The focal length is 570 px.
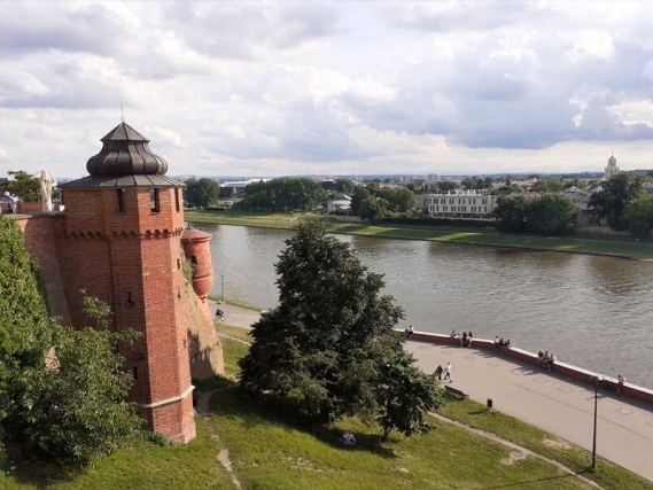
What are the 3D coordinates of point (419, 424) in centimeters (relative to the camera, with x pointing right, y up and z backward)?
(347, -669, -2110)

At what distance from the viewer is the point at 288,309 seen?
23465 mm

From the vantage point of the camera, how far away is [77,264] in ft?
58.6

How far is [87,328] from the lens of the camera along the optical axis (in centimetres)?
1593

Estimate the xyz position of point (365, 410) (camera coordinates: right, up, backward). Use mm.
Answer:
(1437, -6075, -20815)

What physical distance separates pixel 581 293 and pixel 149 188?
4568cm

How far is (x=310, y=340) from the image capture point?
22.4 m

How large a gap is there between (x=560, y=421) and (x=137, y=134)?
21152mm

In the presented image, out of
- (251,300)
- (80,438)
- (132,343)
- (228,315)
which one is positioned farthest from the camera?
(251,300)

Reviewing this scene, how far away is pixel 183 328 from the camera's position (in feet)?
62.8

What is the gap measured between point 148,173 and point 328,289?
9.05m

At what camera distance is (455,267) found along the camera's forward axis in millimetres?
68341

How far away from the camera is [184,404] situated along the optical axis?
18550 mm

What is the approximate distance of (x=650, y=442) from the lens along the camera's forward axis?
2296cm

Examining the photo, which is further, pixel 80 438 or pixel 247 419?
pixel 247 419

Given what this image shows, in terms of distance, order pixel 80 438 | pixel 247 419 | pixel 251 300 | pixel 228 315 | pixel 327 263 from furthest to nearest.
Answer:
pixel 251 300 → pixel 228 315 → pixel 327 263 → pixel 247 419 → pixel 80 438

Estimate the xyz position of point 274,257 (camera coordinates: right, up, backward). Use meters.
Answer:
(-7.02, -1.73, -77.44)

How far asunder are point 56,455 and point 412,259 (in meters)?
64.2

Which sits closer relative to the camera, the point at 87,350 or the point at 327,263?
the point at 87,350

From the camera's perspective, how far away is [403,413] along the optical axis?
21.1m

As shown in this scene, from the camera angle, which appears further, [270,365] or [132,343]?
[270,365]

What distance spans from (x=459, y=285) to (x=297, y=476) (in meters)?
43.0

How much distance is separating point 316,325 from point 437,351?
45.5 feet
